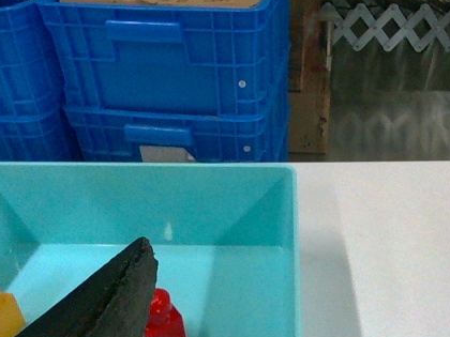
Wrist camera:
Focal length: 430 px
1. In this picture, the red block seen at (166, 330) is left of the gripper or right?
left
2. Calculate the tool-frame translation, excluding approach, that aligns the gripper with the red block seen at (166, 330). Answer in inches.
left: 4.2, down: 8.7
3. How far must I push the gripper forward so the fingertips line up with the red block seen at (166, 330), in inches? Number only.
5.6
